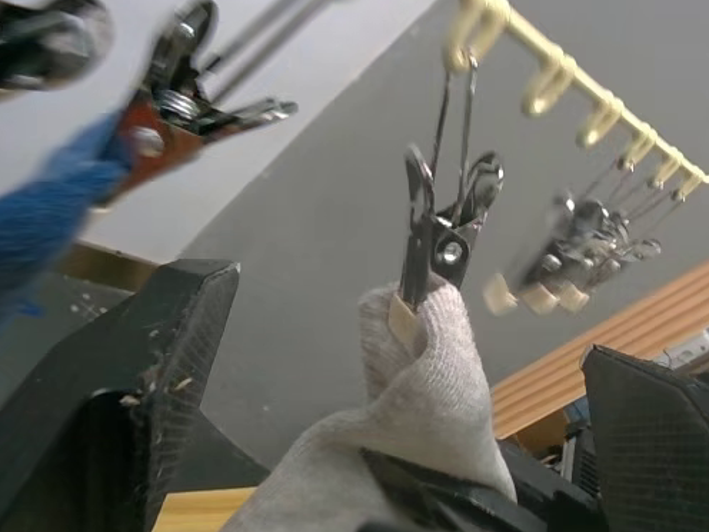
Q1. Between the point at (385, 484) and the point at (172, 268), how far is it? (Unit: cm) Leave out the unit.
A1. 7.8

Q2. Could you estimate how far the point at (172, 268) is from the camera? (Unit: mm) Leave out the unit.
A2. 86

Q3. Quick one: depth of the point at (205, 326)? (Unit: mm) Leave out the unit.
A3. 82

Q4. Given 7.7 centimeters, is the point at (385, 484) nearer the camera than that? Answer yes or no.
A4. No

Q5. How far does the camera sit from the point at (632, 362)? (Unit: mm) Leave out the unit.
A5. 94

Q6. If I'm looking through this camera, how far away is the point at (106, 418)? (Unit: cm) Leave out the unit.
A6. 6.2

